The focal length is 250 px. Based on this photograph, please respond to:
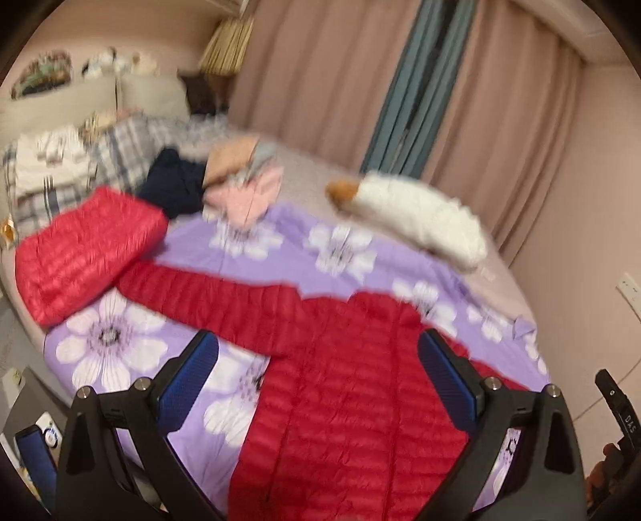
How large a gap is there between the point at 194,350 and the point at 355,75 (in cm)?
153.6

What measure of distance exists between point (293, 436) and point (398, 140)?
56.08 inches

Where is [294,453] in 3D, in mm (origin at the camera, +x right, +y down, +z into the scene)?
(-37, 264, 260)

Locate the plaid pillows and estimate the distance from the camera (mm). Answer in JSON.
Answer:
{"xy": [124, 156], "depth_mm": 556}

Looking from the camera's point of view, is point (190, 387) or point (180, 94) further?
point (180, 94)

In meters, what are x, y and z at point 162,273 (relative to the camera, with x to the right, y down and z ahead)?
(-0.333, 0.025, 0.434)

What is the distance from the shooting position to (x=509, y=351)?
1.861 feet

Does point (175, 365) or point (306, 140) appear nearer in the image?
point (175, 365)

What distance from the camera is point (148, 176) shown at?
0.638 meters

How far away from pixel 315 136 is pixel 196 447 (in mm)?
1520

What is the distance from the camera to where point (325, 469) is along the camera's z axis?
0.811 feet

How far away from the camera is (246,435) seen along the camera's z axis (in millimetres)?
266

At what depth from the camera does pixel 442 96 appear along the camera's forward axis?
1016 millimetres

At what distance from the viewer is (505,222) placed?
1.290 m

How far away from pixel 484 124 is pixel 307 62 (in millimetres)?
1113

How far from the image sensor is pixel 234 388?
1.089ft

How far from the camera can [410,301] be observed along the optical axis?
66.2 cm

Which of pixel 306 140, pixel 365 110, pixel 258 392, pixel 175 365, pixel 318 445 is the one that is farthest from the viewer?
pixel 306 140
